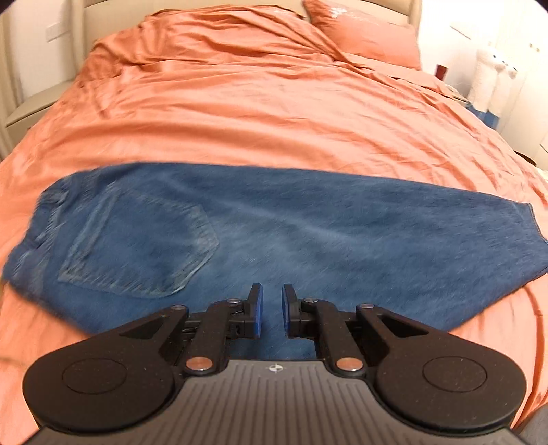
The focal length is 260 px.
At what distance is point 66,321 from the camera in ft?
0.50

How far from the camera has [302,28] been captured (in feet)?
2.51

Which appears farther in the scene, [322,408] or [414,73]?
[414,73]

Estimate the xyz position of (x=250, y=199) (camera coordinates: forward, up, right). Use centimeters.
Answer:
(30.6, 3.5, -3.0)

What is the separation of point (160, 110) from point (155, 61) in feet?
1.32

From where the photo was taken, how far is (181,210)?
26.0cm

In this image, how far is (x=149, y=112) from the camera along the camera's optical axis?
1.396 feet

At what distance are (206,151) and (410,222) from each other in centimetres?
31.4

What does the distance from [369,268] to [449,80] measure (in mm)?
2212

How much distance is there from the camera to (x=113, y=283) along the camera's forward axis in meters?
0.18

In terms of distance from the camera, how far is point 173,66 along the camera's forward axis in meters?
0.60

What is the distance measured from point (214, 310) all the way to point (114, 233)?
0.607 feet

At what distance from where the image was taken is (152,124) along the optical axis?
1.238ft

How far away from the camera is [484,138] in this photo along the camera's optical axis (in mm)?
593

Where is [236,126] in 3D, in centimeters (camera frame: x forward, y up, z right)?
(39.7, 16.9, -6.5)

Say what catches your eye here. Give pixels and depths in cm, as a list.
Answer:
- jeans (290, 233): 27.7 cm
- pillow (363, 34): 88.8 cm
- orange duvet (274, 113): 45.6 cm

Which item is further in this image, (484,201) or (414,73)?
(414,73)

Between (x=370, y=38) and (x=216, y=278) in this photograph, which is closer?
(x=216, y=278)
